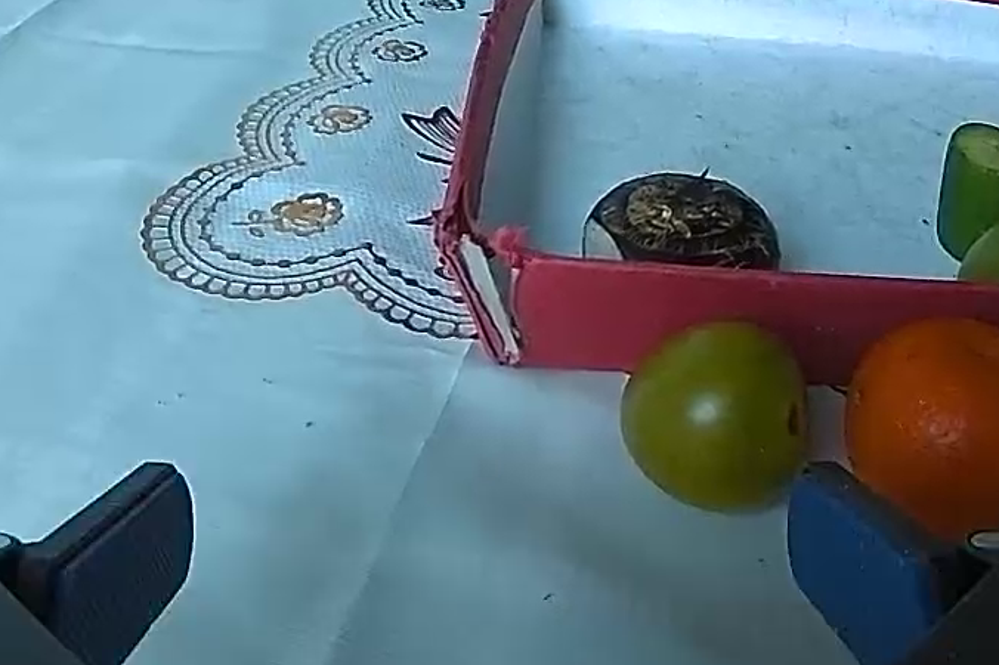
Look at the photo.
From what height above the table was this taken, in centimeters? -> 14.5 cm
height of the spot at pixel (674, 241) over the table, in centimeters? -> 2.4 cm
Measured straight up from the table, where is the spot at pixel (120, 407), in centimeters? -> 0.0 cm
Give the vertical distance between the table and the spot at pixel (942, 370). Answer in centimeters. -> 3.0 cm
